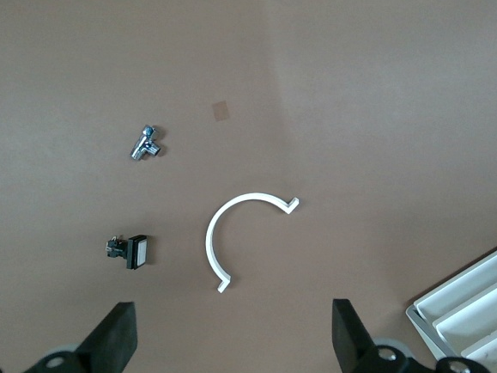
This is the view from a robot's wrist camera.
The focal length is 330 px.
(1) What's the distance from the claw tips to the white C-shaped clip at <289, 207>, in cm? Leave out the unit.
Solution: 37.9
